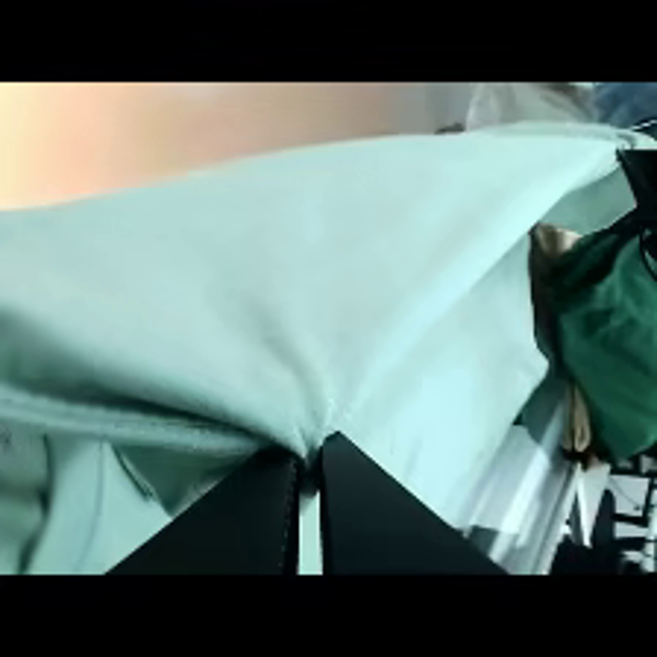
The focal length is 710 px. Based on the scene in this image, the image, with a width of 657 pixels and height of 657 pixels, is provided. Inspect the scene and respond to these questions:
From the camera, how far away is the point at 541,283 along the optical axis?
0.832 m

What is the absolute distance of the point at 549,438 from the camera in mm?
829

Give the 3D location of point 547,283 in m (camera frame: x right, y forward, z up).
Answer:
(0.284, 0.831, 0.067)

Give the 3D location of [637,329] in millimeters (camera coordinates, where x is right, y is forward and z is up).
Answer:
(405, 859, 12)

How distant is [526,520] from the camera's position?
76.2 centimetres

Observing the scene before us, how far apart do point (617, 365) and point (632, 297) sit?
89mm

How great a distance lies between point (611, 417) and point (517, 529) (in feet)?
0.873

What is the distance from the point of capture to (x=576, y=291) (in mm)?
815

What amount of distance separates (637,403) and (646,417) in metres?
0.028

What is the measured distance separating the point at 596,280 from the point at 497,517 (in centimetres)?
30.6

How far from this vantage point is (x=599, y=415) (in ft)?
2.994

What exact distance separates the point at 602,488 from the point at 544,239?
1.392 feet

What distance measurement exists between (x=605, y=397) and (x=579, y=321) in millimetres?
135

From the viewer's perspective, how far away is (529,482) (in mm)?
762

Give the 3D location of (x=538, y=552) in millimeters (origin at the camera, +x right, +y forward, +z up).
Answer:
(254, 772, -234)

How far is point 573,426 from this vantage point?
3.034 feet

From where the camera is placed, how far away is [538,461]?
786 millimetres

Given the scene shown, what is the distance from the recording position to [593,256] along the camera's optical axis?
83.0cm
